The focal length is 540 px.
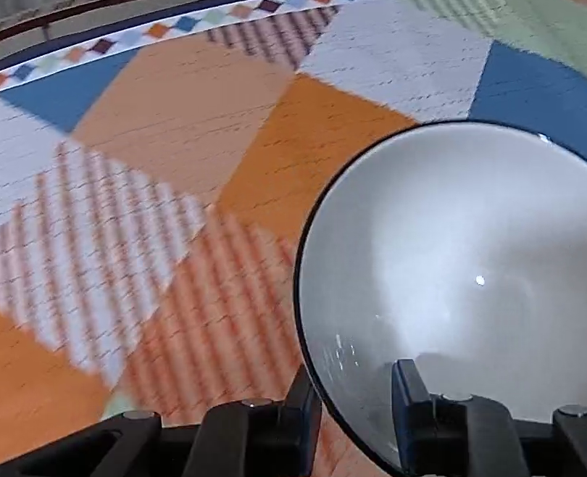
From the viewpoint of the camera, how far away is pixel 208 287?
0.962 ft

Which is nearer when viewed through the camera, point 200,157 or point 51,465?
point 51,465

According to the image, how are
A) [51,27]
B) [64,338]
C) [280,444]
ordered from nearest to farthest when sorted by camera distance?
[280,444] < [64,338] < [51,27]

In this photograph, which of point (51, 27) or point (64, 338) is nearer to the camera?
point (64, 338)

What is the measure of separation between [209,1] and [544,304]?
1.172 feet

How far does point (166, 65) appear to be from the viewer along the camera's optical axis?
14.63 inches

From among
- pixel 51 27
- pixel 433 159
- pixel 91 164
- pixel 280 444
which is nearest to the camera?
pixel 280 444

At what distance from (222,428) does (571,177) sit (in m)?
0.129

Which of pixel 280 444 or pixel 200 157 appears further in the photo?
pixel 200 157

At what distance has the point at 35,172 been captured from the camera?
1.075 feet

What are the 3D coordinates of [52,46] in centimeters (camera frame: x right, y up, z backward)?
(-19.6, 15.2, -38.5)

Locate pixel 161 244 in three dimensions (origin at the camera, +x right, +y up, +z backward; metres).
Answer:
(-0.076, -0.003, -0.305)

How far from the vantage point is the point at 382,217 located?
0.161 m

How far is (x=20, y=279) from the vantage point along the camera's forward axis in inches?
11.52

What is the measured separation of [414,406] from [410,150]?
82 mm

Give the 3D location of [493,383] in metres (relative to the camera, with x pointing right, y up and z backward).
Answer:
(0.064, -0.047, -0.163)

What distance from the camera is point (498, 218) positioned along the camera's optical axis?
6.60 inches

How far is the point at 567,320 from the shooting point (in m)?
0.160

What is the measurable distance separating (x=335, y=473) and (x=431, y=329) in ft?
0.395

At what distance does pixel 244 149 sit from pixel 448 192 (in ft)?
0.635

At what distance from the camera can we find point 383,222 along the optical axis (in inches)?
6.39

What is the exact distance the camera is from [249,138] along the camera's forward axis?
34.1cm

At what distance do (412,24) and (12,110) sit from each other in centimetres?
31.2
